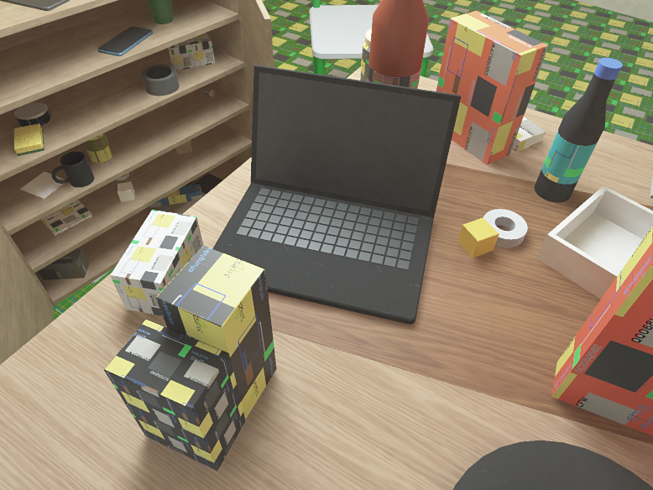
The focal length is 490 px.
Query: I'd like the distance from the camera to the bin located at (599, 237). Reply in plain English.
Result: Around 77.2 cm.
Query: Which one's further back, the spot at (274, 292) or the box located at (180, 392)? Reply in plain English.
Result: The spot at (274, 292) is farther.
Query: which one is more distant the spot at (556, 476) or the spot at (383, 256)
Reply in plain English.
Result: Looks like the spot at (383, 256).
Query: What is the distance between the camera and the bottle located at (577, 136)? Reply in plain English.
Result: I'd say 73.9 cm.
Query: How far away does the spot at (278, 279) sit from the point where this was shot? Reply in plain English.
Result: It's about 69.2 cm away.
